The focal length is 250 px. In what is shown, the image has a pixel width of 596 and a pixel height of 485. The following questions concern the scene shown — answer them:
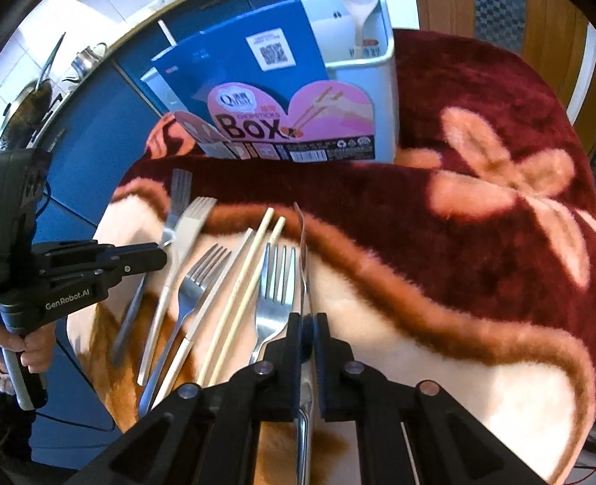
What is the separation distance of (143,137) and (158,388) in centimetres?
68.9

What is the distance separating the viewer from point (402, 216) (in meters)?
0.135

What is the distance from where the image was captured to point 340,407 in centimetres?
6.0

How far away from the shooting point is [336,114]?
131mm

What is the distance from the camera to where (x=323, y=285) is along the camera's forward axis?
0.134 meters

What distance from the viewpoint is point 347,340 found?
0.388ft

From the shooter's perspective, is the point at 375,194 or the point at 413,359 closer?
the point at 413,359

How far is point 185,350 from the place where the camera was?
142 millimetres

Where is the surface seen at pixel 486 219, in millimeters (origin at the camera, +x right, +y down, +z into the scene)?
(113, -16, 116)

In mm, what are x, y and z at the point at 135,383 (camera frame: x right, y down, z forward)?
(-141, 117, 149)

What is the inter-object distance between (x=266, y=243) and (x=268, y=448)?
0.413ft

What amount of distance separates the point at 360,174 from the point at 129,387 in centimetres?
25.6

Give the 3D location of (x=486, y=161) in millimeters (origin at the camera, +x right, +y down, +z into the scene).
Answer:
(150, -68, 147)

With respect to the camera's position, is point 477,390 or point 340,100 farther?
point 340,100

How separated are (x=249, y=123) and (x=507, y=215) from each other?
0.179 metres

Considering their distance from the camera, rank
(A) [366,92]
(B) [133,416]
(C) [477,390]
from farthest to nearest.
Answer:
(B) [133,416] → (A) [366,92] → (C) [477,390]

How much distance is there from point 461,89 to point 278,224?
0.721 ft

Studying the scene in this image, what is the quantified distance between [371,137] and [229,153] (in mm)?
124

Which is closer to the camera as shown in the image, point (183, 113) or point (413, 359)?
point (413, 359)

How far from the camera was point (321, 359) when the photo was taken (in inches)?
3.24

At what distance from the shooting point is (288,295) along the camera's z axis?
13.7cm

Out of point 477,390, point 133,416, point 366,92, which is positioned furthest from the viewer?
point 133,416

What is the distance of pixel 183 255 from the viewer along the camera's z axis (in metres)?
0.177
